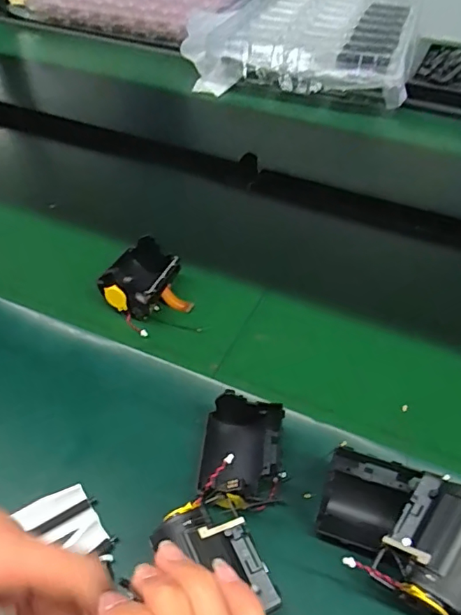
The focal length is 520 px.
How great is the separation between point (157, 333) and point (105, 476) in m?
0.14

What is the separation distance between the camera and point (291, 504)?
327 mm

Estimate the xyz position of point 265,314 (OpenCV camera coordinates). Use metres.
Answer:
(0.030, 0.008, 0.467)

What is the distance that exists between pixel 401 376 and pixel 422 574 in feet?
0.64

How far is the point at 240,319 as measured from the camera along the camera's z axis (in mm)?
462

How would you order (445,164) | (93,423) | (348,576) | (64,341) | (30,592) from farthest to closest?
(445,164) > (64,341) > (93,423) > (348,576) > (30,592)

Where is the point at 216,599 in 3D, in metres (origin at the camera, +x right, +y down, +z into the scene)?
(-0.005, 0.107, 0.176)

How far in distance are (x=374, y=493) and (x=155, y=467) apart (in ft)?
0.48

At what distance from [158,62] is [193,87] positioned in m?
0.12

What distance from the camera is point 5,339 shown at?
0.40 m

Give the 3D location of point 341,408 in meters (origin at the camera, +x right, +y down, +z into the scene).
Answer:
(0.087, 0.080, 0.402)

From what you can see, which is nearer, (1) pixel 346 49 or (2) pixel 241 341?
(2) pixel 241 341

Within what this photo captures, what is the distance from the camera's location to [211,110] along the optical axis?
2.731ft

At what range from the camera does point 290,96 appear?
2.655 feet

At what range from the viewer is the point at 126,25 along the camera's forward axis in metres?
0.96

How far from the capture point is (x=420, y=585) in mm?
262

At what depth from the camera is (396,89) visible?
772 mm

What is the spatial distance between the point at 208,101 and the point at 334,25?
0.31 m

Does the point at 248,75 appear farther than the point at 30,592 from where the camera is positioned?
Yes

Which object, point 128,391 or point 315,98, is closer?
point 128,391

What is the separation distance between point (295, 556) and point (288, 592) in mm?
23

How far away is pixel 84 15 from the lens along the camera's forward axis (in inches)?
38.88

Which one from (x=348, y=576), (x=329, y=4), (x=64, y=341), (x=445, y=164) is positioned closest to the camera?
(x=348, y=576)
